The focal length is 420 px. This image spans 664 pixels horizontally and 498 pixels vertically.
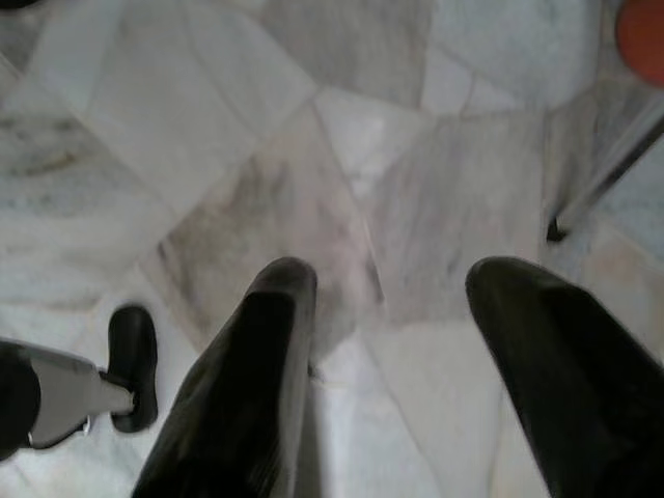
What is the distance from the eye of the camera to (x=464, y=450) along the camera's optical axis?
657 mm

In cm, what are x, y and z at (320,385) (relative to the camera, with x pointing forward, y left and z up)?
(66.1, 2.0, -22.1)

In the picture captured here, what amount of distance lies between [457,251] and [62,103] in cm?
67.6

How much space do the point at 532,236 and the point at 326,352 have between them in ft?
1.229

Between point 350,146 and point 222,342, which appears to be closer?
point 222,342

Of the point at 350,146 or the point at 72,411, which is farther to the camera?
the point at 350,146

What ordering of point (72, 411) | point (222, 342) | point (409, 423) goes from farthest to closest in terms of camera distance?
point (409, 423) → point (72, 411) → point (222, 342)

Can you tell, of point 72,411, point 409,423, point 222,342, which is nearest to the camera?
point 222,342

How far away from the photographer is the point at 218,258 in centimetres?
66.7

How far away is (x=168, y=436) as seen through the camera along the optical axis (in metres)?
0.055

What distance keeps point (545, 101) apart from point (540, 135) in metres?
0.056

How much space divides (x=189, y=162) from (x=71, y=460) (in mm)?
508

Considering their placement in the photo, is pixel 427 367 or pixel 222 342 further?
pixel 427 367

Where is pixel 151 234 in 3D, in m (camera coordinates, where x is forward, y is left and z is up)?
(0.669, 0.288, 0.015)

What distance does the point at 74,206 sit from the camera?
2.203 feet

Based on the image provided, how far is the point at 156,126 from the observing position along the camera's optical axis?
0.673 metres

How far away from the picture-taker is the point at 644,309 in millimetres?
659

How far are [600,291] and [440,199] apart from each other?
0.291 metres

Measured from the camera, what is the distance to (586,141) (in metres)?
0.666

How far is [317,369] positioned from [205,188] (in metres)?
0.338

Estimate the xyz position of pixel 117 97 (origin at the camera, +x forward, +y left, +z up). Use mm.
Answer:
(675, 346, 238)

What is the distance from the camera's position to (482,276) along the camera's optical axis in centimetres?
9.5

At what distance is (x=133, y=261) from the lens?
2.192ft
